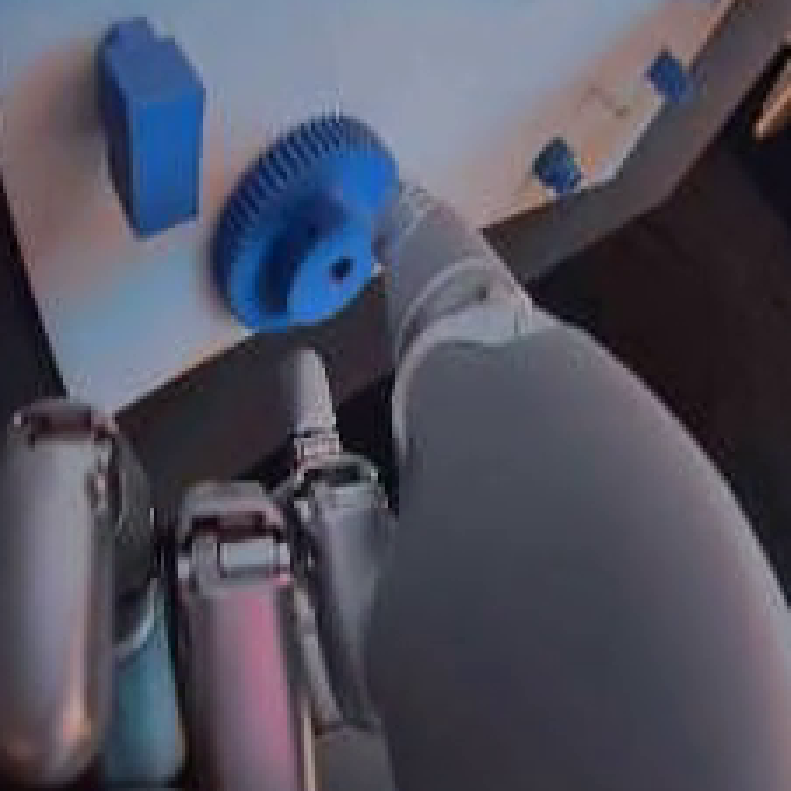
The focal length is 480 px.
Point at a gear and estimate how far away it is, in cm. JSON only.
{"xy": [306, 218], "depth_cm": 11.8}
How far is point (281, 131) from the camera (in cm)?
10.9
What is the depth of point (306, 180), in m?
0.113
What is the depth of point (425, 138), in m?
0.155
